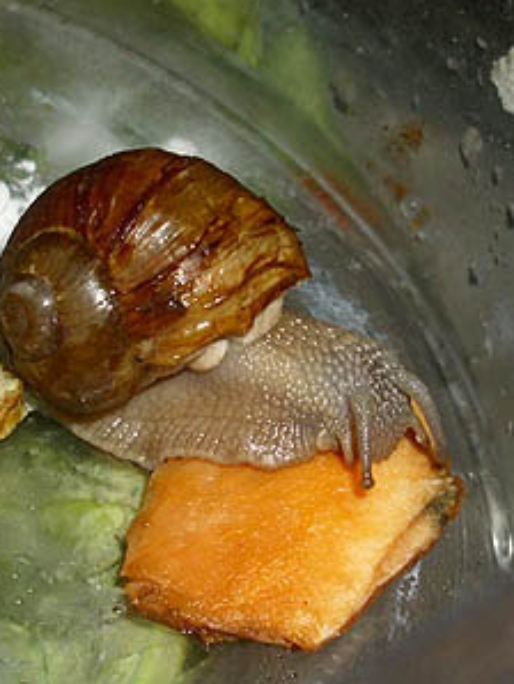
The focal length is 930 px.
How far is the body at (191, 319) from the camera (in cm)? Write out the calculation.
Edge pixels: (12, 370), (411, 373)
Actual span ≈ 6.1 cm
Span in pixels = √((411 − 12)² + (373 − 370)²) = 399 px
Distance from the camera = focal length × actual span ÷ span in pixels = 930 × 6.1 ÷ 399 = 14.2 cm
